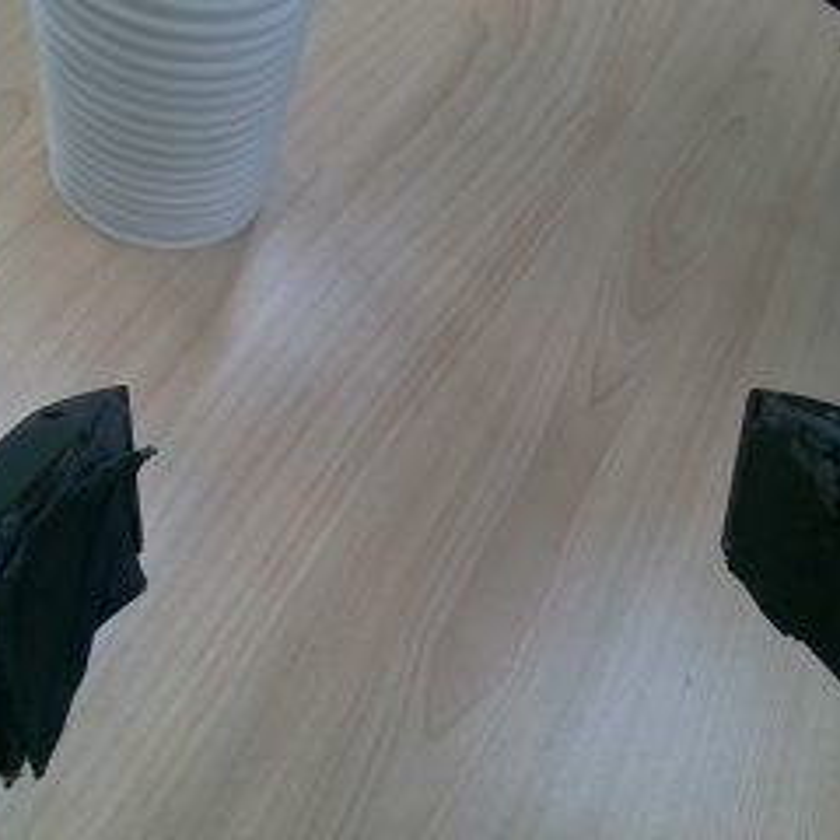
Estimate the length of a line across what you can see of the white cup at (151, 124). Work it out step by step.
Actual size ≈ 6.7 cm
Endpoints: (47, 124), (281, 124)
Apparent size = 281 - 47 = 234 px
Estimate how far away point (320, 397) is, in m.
0.24
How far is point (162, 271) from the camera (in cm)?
24.2
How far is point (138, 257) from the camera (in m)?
0.24
